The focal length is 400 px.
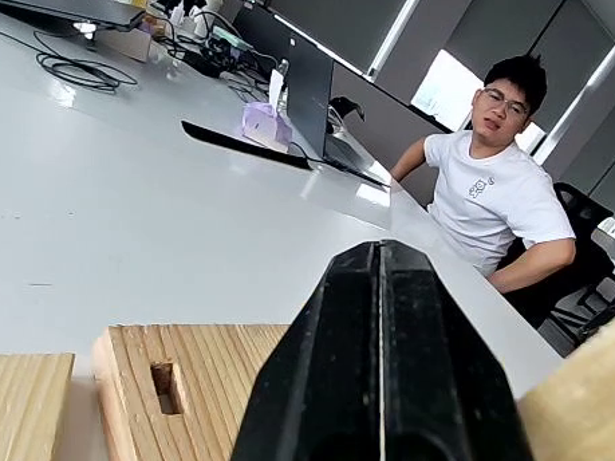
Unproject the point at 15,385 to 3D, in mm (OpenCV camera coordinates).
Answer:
(-134, 72, 212)

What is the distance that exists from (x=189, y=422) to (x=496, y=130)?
1.16 m

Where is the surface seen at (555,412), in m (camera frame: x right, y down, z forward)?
(0.041, 0.030, 0.062)

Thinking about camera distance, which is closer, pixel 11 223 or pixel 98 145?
pixel 11 223

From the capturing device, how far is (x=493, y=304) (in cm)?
73.6

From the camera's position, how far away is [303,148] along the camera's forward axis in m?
1.02

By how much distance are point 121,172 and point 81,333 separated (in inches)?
9.53

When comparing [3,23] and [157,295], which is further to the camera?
[3,23]

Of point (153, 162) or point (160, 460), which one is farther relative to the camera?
point (153, 162)

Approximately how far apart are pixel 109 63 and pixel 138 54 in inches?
5.24

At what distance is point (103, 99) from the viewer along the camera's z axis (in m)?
0.64

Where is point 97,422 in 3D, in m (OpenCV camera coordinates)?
(-0.109, 0.101, 0.235)

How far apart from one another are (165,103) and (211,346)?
61.7 centimetres

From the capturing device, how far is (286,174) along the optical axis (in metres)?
0.78

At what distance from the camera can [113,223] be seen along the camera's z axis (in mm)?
391

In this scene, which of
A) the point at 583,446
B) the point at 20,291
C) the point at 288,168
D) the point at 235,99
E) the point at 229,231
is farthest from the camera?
the point at 235,99

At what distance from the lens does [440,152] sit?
138.5 cm

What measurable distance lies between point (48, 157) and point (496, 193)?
3.594 feet

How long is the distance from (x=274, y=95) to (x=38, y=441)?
2.554 ft

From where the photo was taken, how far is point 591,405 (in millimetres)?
58

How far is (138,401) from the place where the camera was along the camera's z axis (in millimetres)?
219

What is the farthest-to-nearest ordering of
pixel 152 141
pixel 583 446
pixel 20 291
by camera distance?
pixel 152 141 → pixel 20 291 → pixel 583 446

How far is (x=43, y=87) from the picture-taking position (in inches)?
22.41
